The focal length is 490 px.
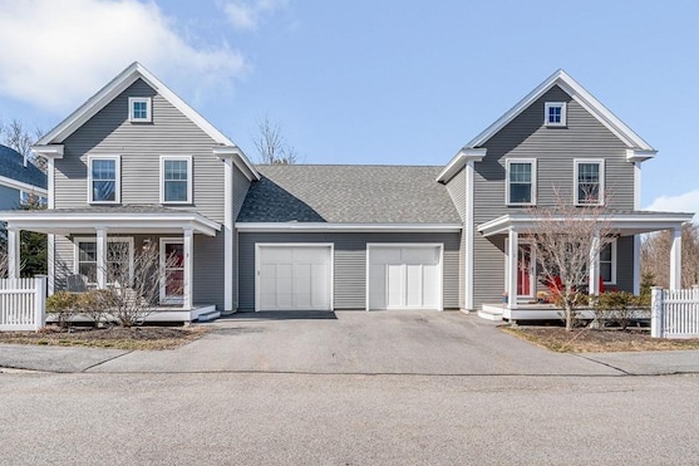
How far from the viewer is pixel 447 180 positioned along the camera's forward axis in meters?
20.3

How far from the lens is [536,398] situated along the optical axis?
7.07 metres

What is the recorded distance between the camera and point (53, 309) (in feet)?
40.8

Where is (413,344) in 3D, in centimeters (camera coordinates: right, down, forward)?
(146, 256, 1119)

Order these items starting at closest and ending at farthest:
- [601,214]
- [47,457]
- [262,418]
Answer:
[47,457], [262,418], [601,214]

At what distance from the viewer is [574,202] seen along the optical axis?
17351 mm

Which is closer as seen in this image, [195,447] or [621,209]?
[195,447]

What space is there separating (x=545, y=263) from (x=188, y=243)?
11.0 m

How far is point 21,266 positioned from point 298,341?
12.7m

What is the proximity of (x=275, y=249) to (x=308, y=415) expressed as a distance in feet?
38.7

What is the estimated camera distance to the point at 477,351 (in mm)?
10641

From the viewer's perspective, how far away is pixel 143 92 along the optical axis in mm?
16404

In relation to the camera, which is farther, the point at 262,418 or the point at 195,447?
the point at 262,418

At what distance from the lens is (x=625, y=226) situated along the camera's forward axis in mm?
15287

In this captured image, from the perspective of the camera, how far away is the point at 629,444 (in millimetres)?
5314

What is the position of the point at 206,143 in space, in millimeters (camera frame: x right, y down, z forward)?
(-4905, -3050, 16443)

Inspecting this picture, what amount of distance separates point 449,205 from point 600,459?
14.6 metres

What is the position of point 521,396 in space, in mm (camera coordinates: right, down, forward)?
(2503, 2382, 7195)

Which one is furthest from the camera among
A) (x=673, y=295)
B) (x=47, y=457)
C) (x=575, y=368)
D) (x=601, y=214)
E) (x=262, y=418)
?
(x=601, y=214)

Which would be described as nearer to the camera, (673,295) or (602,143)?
(673,295)

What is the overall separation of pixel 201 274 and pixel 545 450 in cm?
1317

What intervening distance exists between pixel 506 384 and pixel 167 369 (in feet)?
18.8

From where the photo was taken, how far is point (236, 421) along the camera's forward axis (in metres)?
5.75
